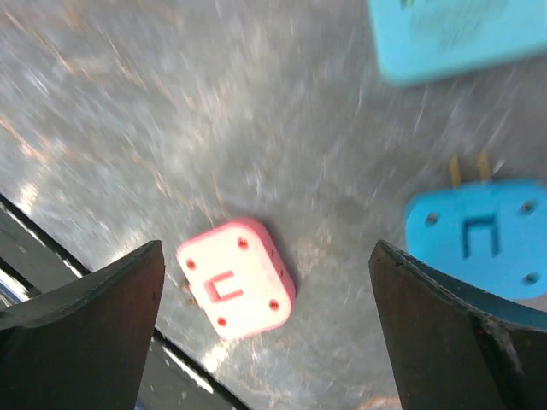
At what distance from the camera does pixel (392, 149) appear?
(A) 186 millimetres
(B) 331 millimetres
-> A
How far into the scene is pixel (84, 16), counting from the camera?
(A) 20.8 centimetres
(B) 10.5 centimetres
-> A
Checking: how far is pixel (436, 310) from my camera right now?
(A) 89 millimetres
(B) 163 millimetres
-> A
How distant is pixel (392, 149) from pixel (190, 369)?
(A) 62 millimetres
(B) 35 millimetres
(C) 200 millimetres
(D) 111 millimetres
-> C
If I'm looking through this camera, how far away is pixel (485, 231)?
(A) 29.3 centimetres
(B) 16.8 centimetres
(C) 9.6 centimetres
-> B
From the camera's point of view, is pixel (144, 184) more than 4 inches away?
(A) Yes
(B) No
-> A
